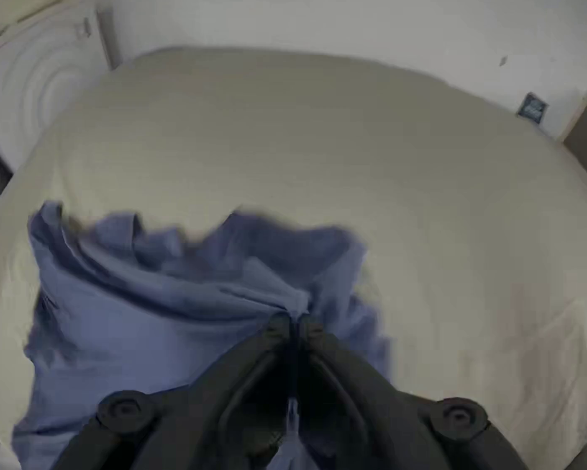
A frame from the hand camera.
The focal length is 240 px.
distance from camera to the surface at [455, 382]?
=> About 0.140 meters.
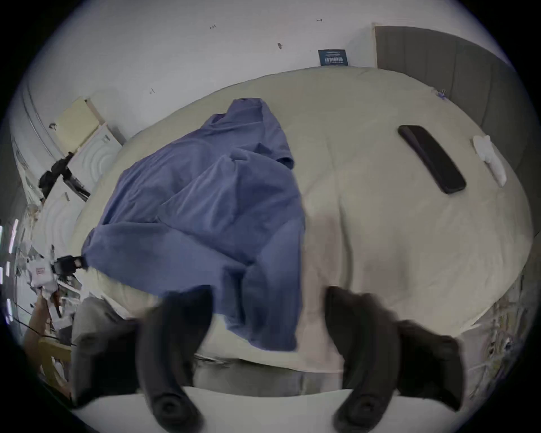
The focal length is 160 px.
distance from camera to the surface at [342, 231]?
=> About 0.151 meters.
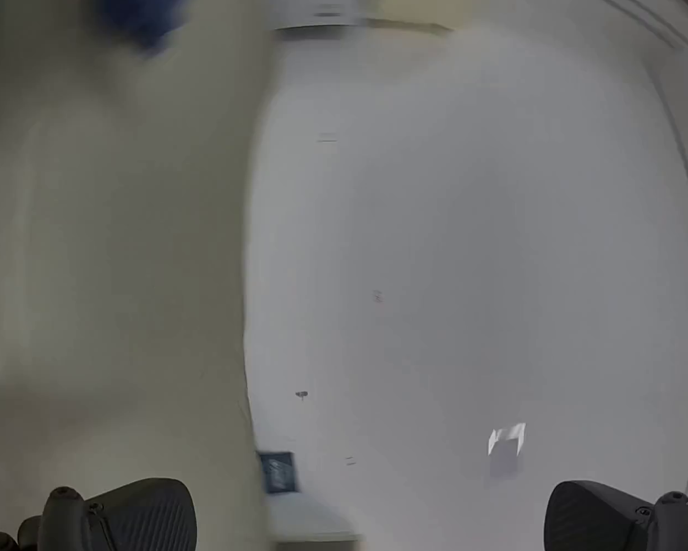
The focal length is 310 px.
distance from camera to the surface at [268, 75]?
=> About 1.186 meters.
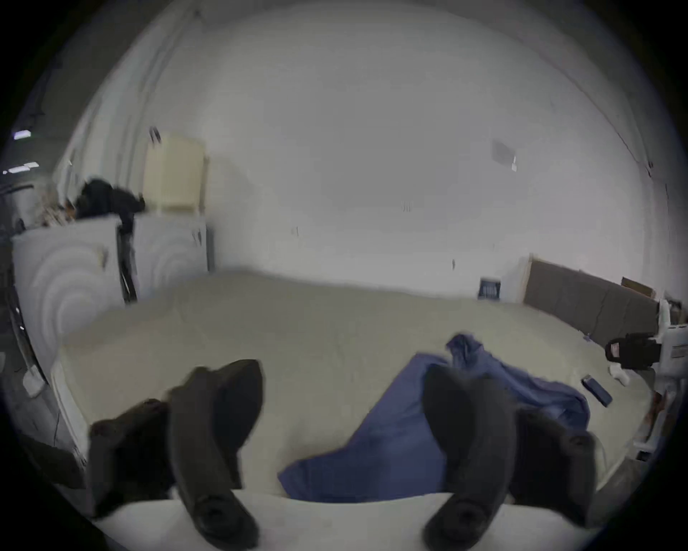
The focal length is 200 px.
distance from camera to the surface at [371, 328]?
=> About 0.656 meters.
